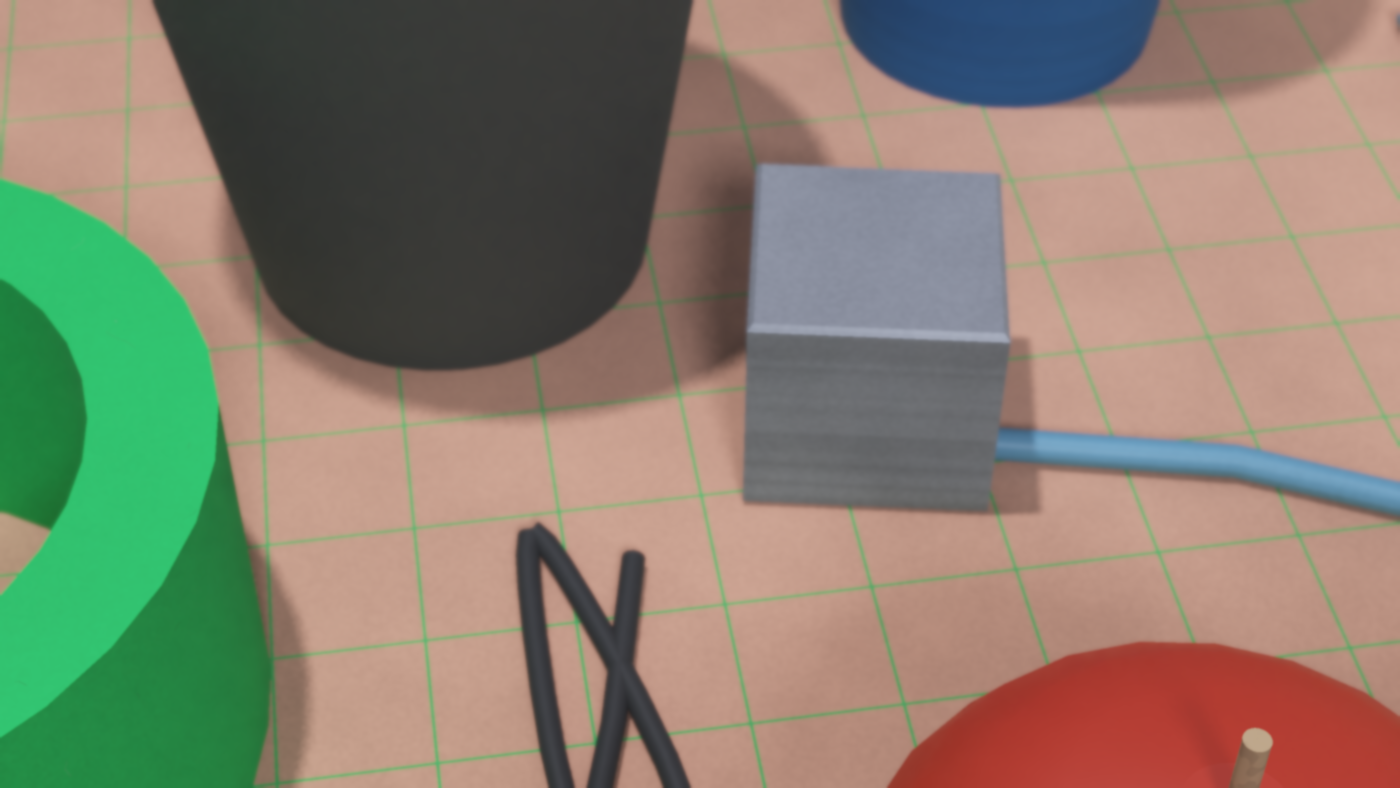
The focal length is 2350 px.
What's the camera depth reading for the surface at (x=462, y=699)? (Unit: centimetres) Digits only.
29.6

distance camera the cube @ (x=875, y=337)
(Unit: centimetres) Digits only.
29.6

Distance of the surface at (x=821, y=659) from the lens? (Unit: centimetres) Digits only.
30.1

Please compare the surface at (x=983, y=503) and the surface at (x=42, y=782) and say which is nearer to the camera.
surface at (x=42, y=782)

Is the surface at (x=191, y=412) further away from the camera than the surface at (x=399, y=257)? True or false?
False

How much is the distance from the cube @ (x=875, y=337) to the surface at (x=821, y=659)? (Unit: centimetres) Digits only.
4.2

Find the real distance, not the image one, between the surface at (x=983, y=503) and the surface at (x=573, y=481). (Unit: centimetres) Digits only.
5.6

Where along the depth axis is the surface at (x=573, y=481), counting from the camera? (Unit: centimetres) Digits only.
32.2

